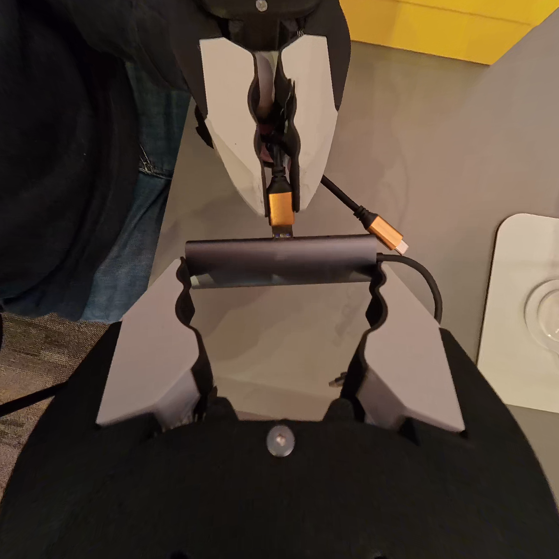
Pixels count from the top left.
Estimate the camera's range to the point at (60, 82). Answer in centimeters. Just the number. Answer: 24.1
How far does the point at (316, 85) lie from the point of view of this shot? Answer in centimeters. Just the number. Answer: 12.3
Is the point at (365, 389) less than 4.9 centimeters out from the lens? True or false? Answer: False
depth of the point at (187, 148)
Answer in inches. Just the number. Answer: 11.6
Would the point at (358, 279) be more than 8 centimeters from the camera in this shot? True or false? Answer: True
